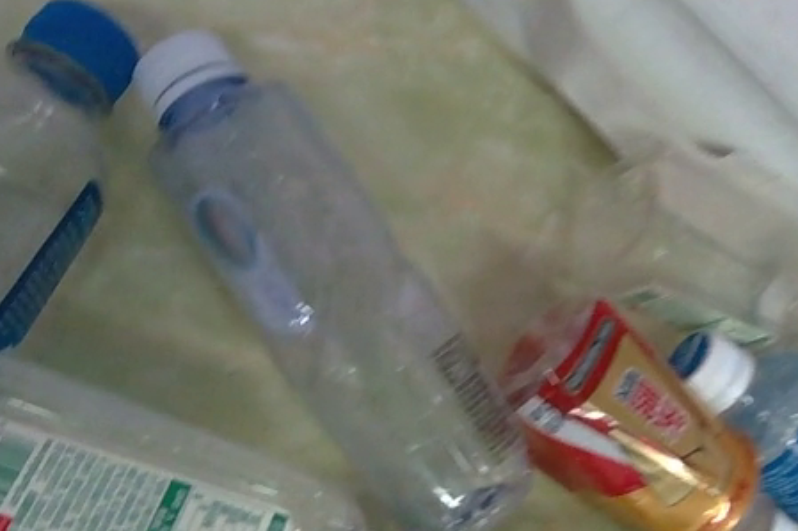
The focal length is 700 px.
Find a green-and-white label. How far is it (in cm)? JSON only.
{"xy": [34, 491], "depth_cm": 15.4}
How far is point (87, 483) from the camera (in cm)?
15.9
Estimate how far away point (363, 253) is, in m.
0.21
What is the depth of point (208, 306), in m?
0.24
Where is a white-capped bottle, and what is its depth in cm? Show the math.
Position in the image: (359, 331)
Opposite edges: (161, 44), (492, 525)
Size in the image = √((492 − 161)² + (525 − 44)²) = 584 px
Physical size ≈ 18.1 cm
Distance = focal length × physical size ÷ size in the image = 700 × 18.1 ÷ 584 = 21.7 cm
